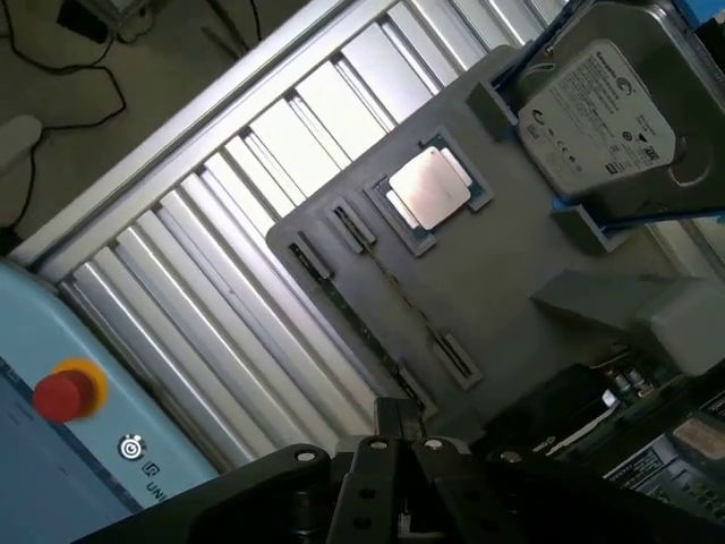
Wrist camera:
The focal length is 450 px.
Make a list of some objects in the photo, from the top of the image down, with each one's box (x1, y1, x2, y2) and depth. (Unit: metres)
1. silver hard drive: [508, 1, 725, 224]; 0.190 m
2. gray plastic tray: [267, 50, 674, 440]; 0.301 m
3. silver CPU processor: [386, 146, 472, 230]; 0.282 m
4. blue control box: [0, 263, 218, 544]; 0.285 m

